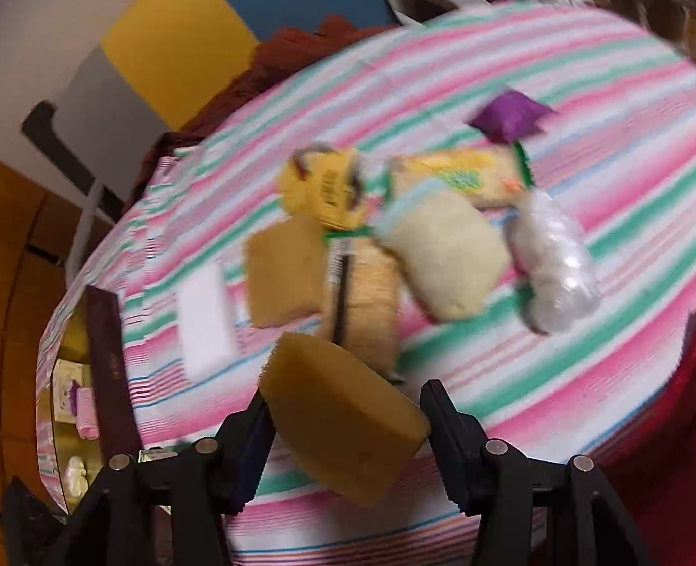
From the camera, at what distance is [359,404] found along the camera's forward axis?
8.7 cm

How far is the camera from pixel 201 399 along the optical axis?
0.23m

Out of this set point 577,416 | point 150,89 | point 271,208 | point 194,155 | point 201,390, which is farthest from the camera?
point 150,89

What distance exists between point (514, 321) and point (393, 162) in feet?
0.46

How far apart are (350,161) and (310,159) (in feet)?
0.10

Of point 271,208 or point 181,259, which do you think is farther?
point 181,259

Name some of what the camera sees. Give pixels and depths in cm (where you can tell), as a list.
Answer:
- yellow packet (324, 187): 20.9 cm
- yellow-brown sponge (341, 415): 8.8 cm
- brown-edged box (106, 374): 27.2 cm
- purple sachet (511, 116): 18.2 cm
- cream pouch (445, 258): 15.0 cm
- pink roller (86, 412)

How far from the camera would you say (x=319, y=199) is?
21.1 centimetres

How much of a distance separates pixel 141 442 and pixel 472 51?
0.57 m

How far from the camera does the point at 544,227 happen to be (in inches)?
5.39

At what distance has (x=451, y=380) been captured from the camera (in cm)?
16.5

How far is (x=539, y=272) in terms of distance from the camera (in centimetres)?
13.4

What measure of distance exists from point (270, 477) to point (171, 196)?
1.266 feet

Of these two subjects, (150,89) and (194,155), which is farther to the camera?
(150,89)

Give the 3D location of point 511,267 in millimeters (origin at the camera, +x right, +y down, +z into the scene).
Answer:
(100, -11, 173)

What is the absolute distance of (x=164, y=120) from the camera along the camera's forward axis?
769mm

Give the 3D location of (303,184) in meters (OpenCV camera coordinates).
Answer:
(-0.032, -0.070, 0.213)

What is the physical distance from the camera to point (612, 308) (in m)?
0.14
